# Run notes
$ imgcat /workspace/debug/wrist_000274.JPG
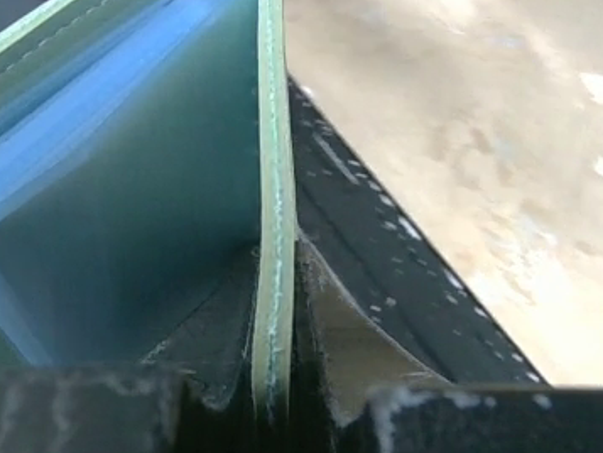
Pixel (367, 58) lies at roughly 45.6 cm from the camera.
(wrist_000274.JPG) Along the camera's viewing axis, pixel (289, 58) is 49.4 cm out.
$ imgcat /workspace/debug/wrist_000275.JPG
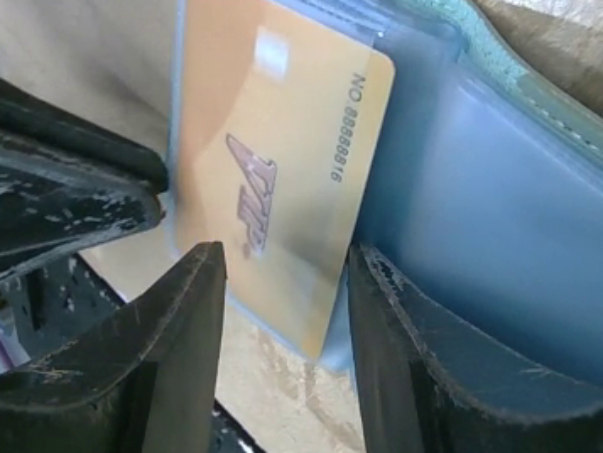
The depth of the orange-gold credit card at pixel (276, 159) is 16.9 cm.
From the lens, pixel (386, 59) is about 13.5 cm away.
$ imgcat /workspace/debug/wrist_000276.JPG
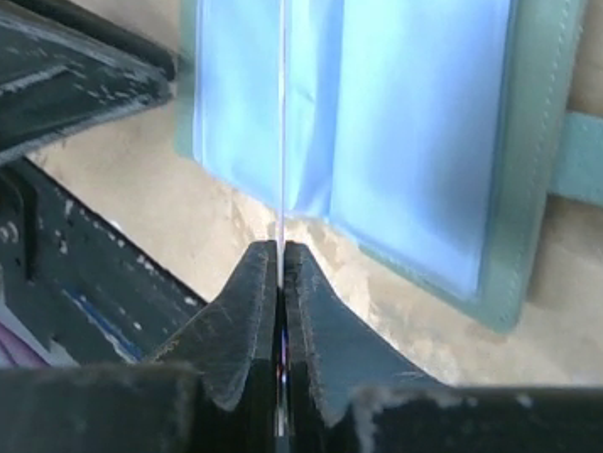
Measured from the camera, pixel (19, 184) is 40.0 cm away.
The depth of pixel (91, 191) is 35.6 cm.
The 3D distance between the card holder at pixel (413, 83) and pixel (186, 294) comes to 17.7 cm.
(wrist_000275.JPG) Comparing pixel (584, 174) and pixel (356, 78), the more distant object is pixel (356, 78).
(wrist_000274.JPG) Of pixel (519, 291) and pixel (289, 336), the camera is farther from pixel (519, 291).
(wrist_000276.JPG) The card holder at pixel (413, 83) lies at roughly 17.8 cm from the camera.
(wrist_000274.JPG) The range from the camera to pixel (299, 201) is 46.5 cm.
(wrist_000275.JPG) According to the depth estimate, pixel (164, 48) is 19.5 cm from the camera.
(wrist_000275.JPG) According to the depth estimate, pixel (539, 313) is 13.6 cm from the camera.
